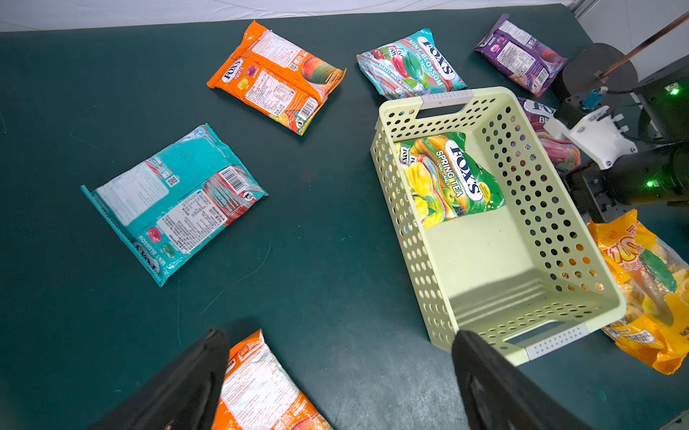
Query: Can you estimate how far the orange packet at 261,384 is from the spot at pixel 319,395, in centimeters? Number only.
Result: 6.8
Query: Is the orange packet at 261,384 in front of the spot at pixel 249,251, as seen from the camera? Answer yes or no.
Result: yes
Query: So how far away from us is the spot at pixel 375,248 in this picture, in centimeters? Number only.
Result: 32.2
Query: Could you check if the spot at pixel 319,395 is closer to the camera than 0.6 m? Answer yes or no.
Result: yes
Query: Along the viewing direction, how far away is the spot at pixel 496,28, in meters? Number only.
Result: 0.473
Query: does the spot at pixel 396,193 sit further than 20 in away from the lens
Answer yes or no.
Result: no
